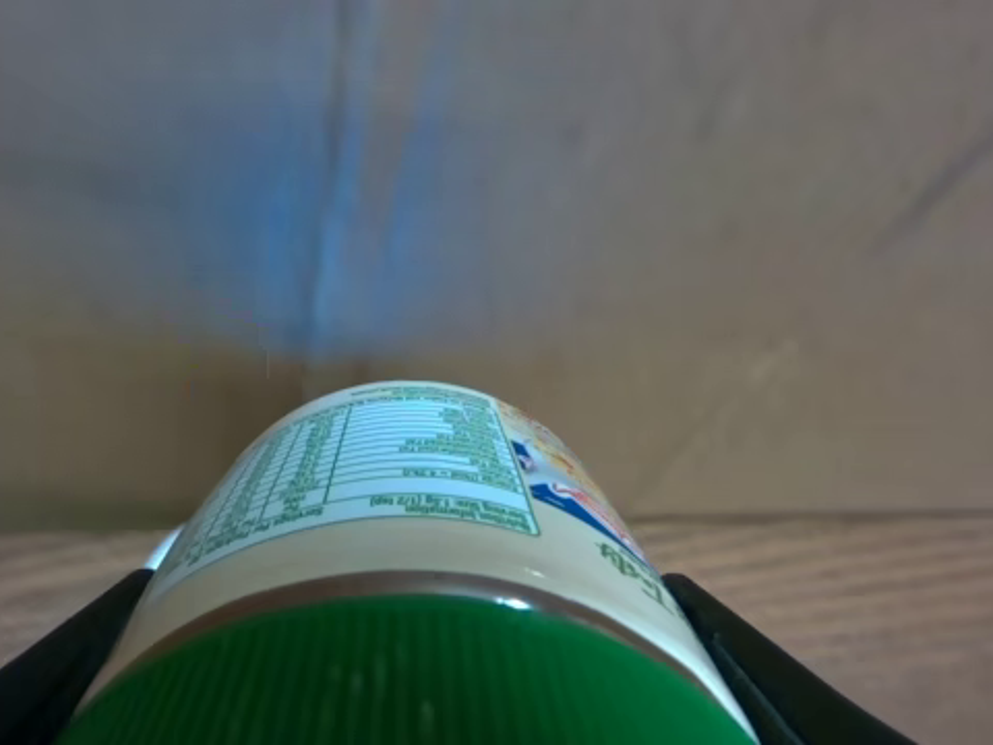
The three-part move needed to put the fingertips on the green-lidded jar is 2 millimetres right, 29 millimetres up and 26 millimetres back.
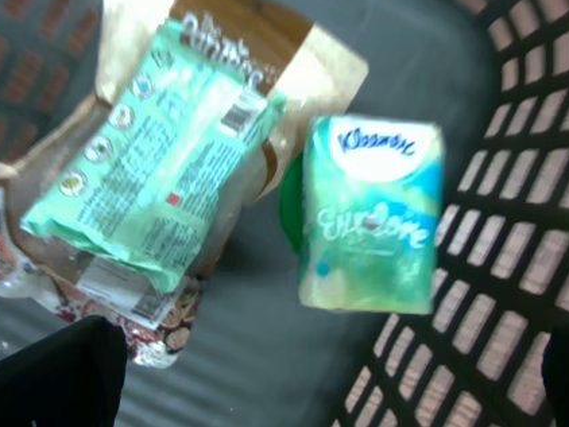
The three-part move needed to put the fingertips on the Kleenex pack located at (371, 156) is 17 millimetres right, 9 millimetres up and 83 millimetres forward.
